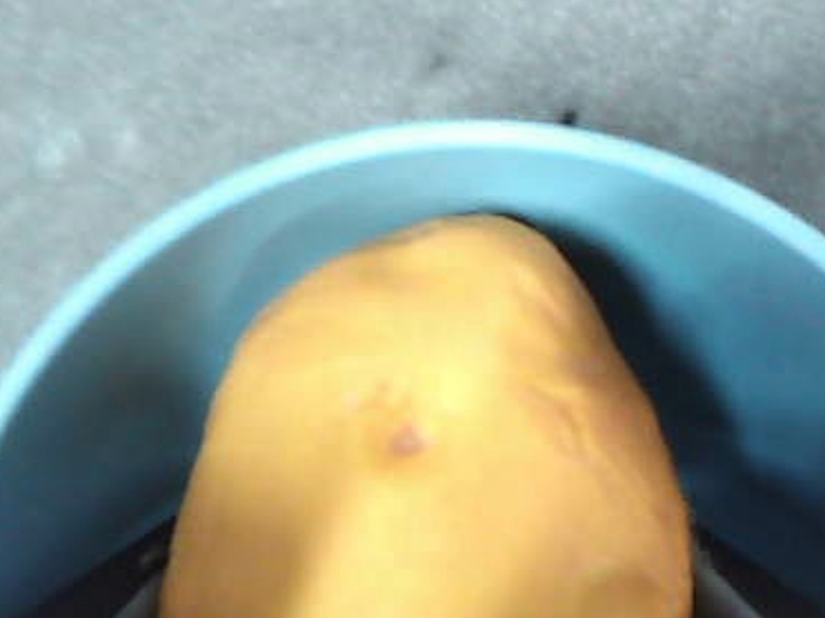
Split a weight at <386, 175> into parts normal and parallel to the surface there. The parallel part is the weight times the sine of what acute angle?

70 deg

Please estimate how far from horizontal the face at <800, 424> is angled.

72 deg

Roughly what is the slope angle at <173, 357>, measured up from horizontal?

70 deg

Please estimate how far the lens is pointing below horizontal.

80 deg

